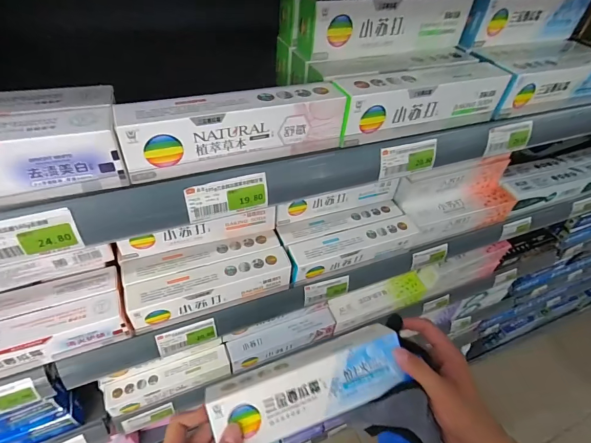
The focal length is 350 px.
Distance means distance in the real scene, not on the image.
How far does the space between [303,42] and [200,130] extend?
178 mm

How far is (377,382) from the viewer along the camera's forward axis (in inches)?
14.79

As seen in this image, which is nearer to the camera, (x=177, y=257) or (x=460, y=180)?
(x=177, y=257)

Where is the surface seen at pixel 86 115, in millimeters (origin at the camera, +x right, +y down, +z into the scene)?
(-169, -86, 283)

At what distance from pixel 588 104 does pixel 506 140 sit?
0.592 ft

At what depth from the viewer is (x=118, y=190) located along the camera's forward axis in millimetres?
308

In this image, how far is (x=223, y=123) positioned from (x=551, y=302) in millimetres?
1740

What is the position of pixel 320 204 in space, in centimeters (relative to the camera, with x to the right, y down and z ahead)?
(4.1, -2.7, 56.1)

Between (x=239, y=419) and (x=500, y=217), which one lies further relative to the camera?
(x=500, y=217)

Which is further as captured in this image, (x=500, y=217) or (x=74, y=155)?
(x=500, y=217)

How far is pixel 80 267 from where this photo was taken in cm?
47.0

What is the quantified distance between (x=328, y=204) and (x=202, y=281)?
22.8cm

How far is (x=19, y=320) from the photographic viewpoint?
0.417m

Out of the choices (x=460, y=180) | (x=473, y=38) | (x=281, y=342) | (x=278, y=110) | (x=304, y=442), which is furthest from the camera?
(x=304, y=442)

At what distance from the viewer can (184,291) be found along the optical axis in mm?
461

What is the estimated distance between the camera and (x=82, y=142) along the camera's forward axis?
27.2 centimetres

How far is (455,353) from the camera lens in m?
0.390

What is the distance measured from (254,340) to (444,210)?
0.431 meters

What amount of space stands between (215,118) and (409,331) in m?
0.327

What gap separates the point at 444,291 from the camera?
0.869 metres

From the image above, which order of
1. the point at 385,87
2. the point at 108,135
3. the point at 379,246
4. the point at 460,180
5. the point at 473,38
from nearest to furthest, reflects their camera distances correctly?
the point at 108,135, the point at 385,87, the point at 473,38, the point at 379,246, the point at 460,180

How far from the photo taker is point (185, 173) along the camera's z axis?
1.061 feet

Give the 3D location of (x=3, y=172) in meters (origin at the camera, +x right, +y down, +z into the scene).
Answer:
(-0.221, -0.037, 0.265)
